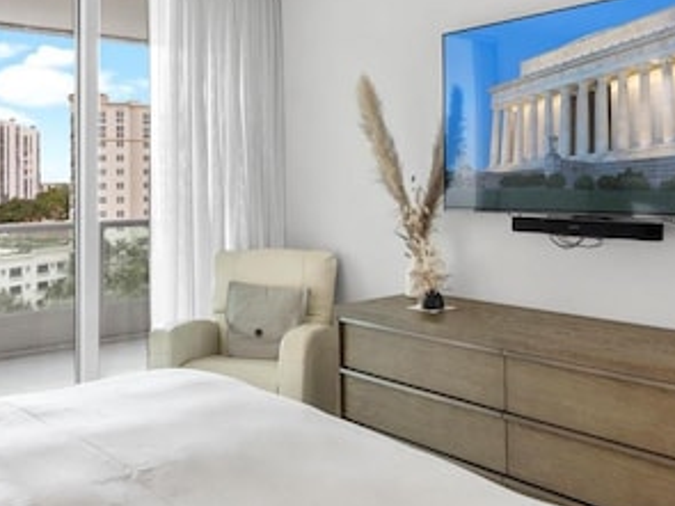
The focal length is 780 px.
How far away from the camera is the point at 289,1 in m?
4.35

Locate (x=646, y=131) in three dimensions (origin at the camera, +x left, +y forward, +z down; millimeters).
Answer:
(-1062, 2717, -426)

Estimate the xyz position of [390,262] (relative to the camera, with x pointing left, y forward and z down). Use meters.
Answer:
(-0.26, 3.92, 0.03)

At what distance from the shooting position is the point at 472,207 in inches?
133

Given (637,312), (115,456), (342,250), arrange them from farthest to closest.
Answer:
1. (342,250)
2. (637,312)
3. (115,456)

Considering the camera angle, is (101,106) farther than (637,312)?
Yes

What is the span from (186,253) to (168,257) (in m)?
0.11

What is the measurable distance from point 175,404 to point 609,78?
187 centimetres

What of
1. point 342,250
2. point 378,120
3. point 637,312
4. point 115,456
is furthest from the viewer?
point 342,250

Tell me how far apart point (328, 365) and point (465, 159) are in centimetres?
108

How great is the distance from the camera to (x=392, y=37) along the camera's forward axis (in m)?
3.79

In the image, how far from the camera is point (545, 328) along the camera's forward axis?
9.54 ft

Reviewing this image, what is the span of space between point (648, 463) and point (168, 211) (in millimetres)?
2528

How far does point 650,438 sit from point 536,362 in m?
0.42

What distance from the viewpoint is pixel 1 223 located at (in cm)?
374

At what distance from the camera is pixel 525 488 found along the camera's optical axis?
2.76 metres

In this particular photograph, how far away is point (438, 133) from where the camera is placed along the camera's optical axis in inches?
141

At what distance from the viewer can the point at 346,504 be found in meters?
1.60

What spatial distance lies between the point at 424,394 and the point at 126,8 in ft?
8.33

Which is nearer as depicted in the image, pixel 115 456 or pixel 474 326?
pixel 115 456

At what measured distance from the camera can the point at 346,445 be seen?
1937 mm

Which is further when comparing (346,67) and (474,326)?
(346,67)

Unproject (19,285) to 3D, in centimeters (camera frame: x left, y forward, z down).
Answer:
(158, 384, 15)
